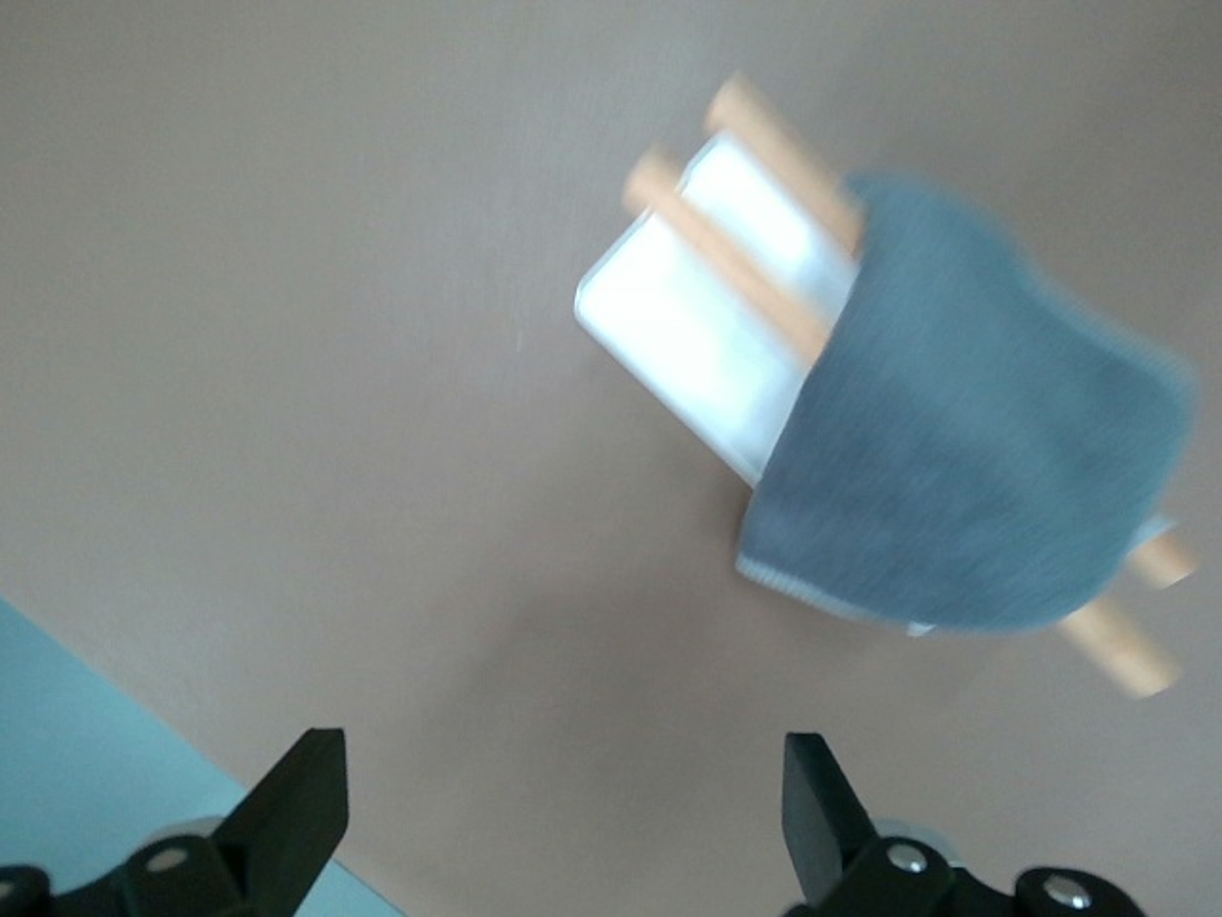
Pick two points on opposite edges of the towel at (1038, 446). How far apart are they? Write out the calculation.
True span ≈ 12.0 cm
Opposite edges: (807, 374), (1163, 486)
Span in pixels = √((1163 − 807)² + (486 − 374)²) = 373 px
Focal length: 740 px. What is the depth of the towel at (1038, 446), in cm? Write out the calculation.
Depth = focal length × true span ÷ span in pixels = 740 × 12.0 ÷ 373 = 23.8 cm
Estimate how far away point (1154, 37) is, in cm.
33.8
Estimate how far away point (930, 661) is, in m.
0.372
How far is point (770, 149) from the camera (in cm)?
23.9
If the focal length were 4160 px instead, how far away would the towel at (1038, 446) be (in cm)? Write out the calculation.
Depth = focal length × true span ÷ span in pixels = 4160 × 12.0 ÷ 373 = 133.8 cm
